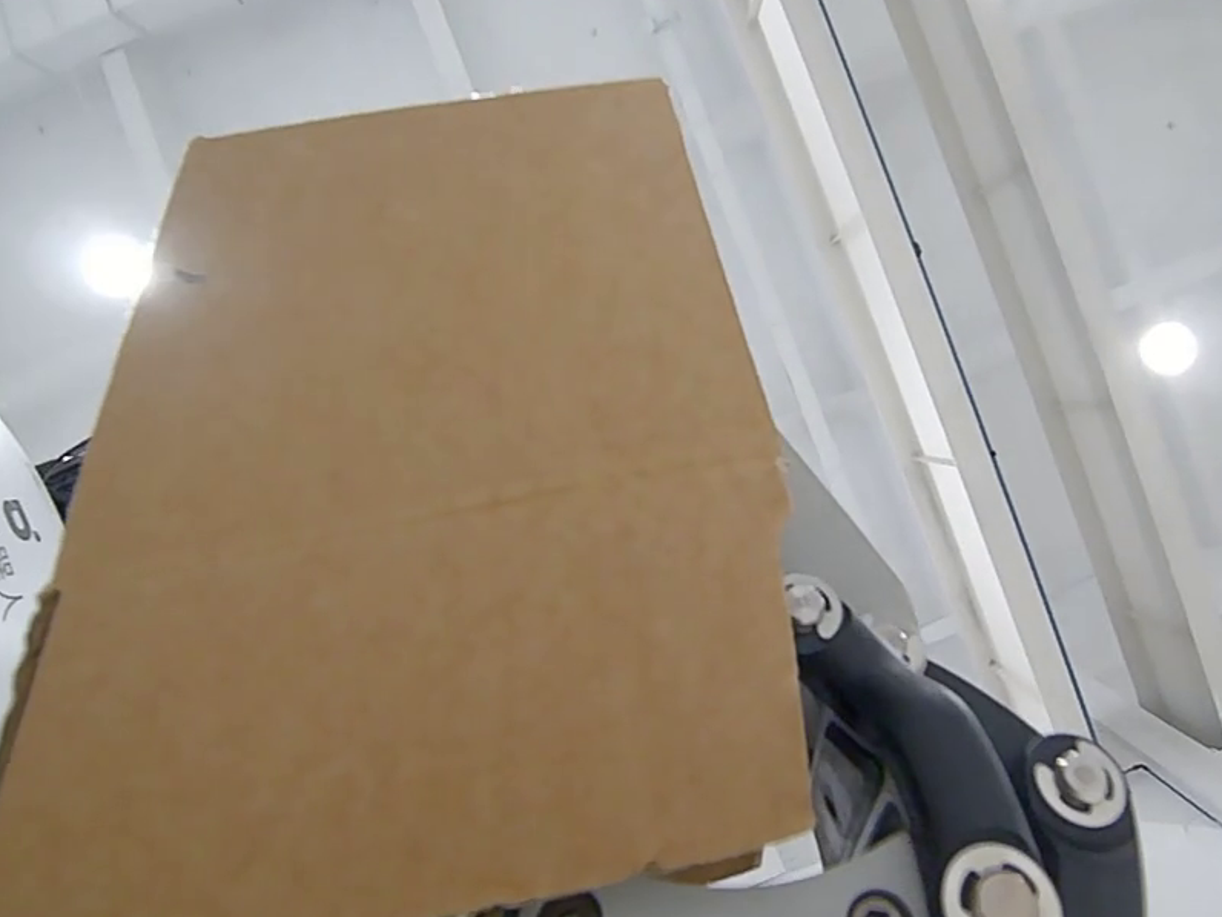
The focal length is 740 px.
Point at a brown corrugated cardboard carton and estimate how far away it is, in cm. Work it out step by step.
Pixel: (416, 616)
Endpoints: (21, 674), (785, 617)
Span in pixels = √((785 − 21)² + (674 − 617)²) = 766 px
Actual span ≈ 6.9 cm
Depth = focal length × actual span / span in pixels = 740 × 6.9 / 766 = 6.7 cm
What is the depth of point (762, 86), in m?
5.036
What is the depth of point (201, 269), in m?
0.088
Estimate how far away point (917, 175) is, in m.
4.819
